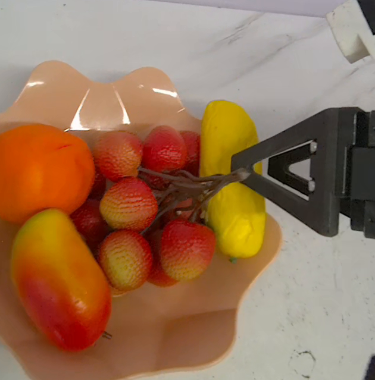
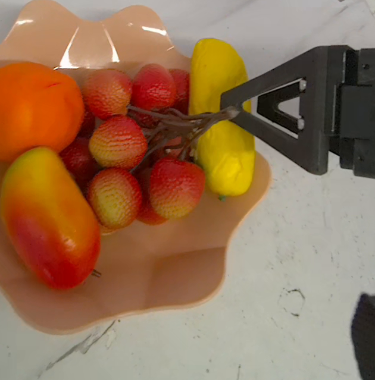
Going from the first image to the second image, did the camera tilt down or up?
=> down
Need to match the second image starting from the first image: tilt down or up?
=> down
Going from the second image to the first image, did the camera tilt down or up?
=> up
